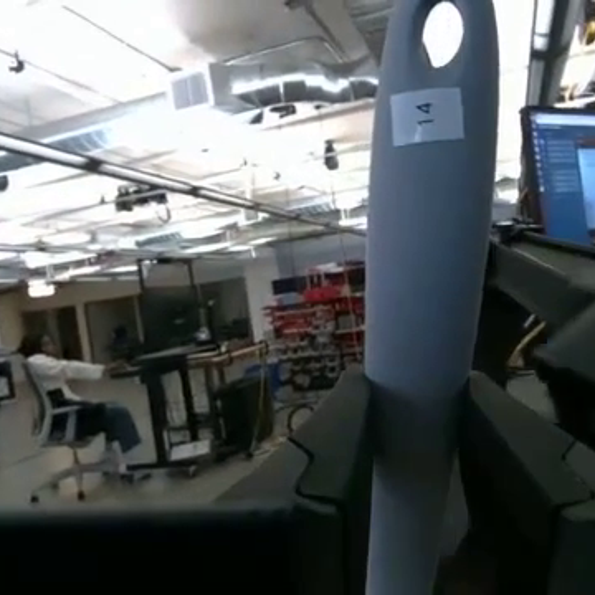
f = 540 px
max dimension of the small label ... 11 mm.
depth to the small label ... 83 mm.
